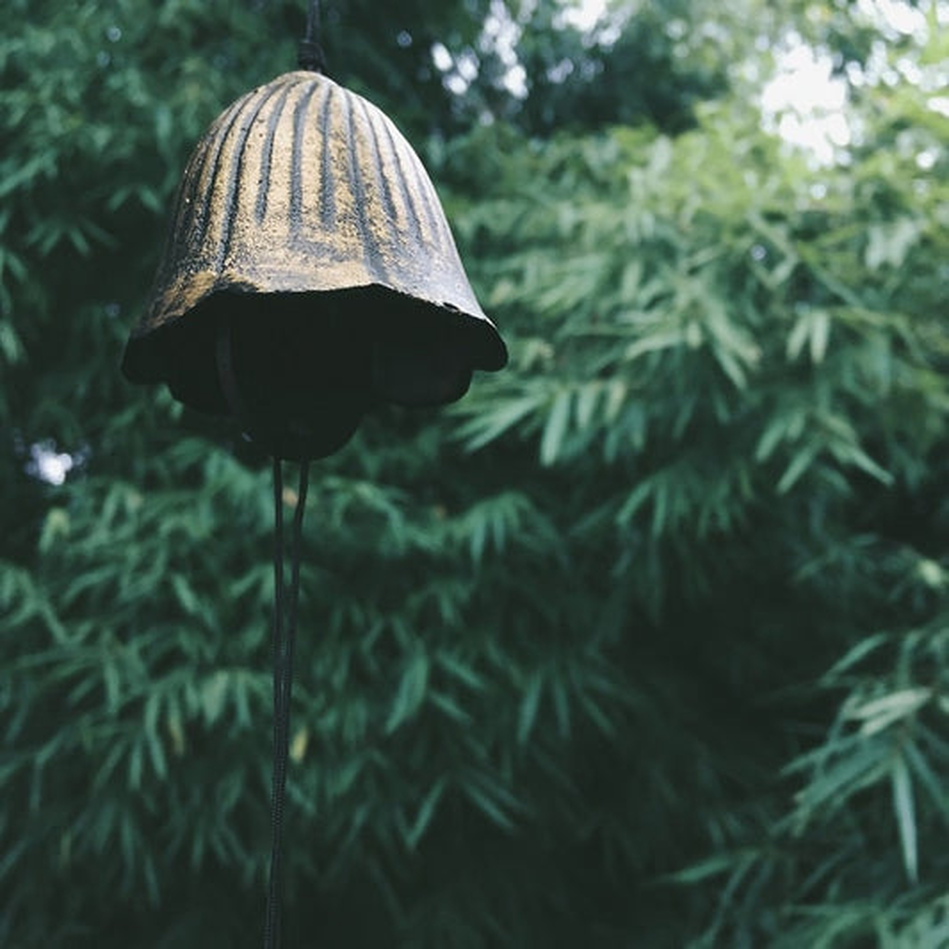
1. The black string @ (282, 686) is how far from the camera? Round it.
31 cm
